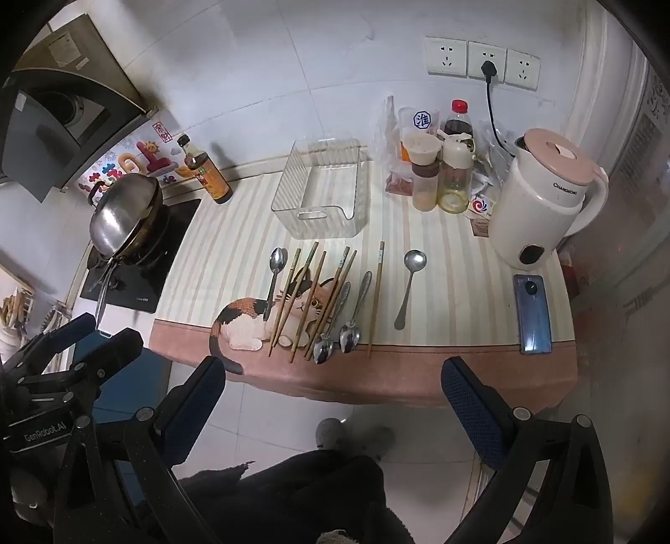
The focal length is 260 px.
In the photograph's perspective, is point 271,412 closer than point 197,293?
No

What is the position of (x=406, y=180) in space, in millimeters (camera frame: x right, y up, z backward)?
(163, 229, -530)

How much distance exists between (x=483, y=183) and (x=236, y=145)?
0.645 m

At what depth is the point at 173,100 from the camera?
450 millimetres

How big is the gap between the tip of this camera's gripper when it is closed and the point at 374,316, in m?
0.328

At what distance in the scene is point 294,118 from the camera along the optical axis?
533mm

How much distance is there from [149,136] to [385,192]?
728mm

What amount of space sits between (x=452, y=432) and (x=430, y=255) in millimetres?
929

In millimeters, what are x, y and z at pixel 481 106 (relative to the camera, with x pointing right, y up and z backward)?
(330, 396, -407)

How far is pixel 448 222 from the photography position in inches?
19.57

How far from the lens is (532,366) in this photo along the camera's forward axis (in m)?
0.341

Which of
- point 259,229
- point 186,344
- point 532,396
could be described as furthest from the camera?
point 259,229

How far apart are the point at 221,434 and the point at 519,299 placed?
1.473 meters

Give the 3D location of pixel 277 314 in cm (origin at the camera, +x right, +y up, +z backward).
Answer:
(-10.9, -5.9, -49.2)

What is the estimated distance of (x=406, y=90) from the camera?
1.395 feet

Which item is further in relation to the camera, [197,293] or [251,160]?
[251,160]

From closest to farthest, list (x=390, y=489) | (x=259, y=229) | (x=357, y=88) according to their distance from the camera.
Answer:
(x=357, y=88) < (x=259, y=229) < (x=390, y=489)

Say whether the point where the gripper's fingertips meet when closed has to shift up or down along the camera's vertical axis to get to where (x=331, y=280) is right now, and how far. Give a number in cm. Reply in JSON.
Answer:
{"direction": "up", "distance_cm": 4.2}

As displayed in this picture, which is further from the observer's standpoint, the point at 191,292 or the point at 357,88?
the point at 191,292

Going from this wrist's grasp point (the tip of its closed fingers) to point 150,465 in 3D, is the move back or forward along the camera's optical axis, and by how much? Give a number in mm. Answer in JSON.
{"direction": "back", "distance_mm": 86}

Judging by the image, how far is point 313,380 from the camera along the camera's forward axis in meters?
0.425

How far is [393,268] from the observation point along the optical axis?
0.481m

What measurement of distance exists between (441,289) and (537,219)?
217mm

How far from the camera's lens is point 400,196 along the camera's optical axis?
0.552 metres

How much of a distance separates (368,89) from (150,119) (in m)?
0.608

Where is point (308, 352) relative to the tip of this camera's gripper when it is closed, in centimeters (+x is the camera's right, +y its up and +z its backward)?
(-4.6, -8.5, -31.7)

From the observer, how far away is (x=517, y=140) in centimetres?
26.9
